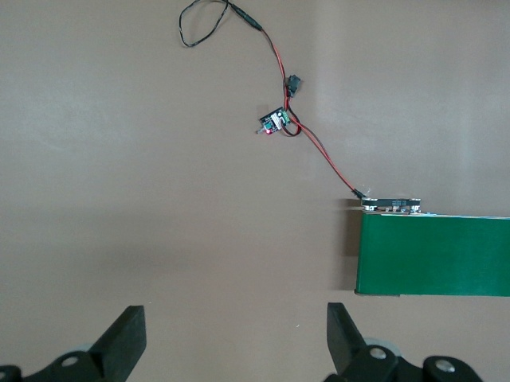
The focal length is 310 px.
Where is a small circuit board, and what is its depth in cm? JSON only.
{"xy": [272, 122], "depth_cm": 58.1}
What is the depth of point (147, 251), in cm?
60.8
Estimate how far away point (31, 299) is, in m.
0.608
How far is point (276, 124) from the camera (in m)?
0.581
